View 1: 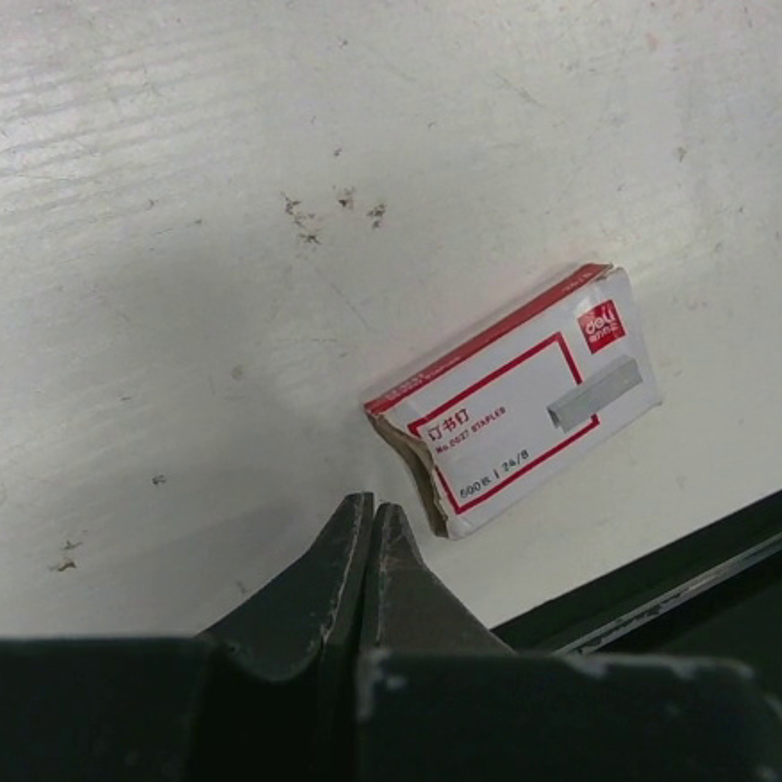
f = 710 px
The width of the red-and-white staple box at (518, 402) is 4.1cm.
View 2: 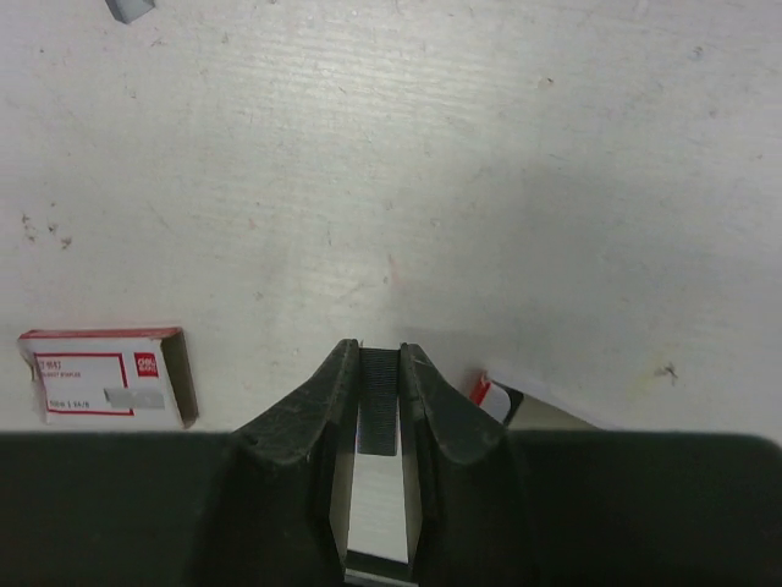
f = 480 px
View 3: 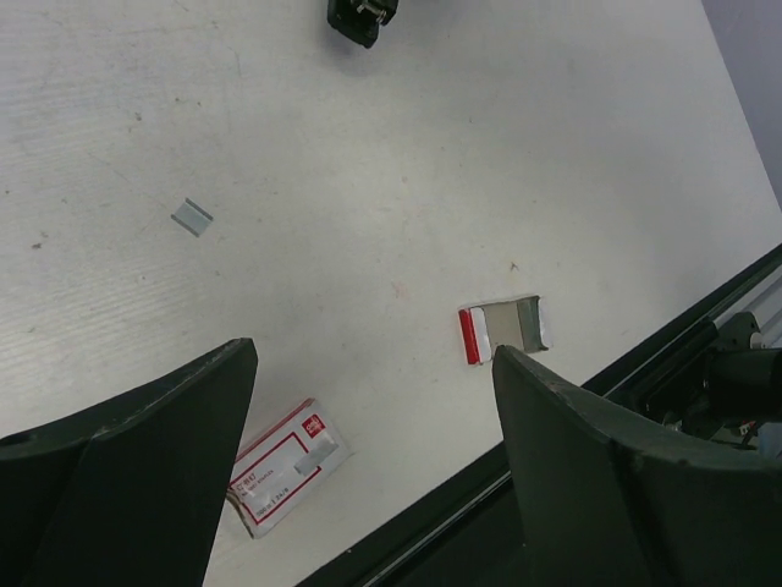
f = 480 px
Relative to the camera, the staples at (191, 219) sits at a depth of 26.1cm.
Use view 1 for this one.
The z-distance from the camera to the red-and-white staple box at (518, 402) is 16.4cm.
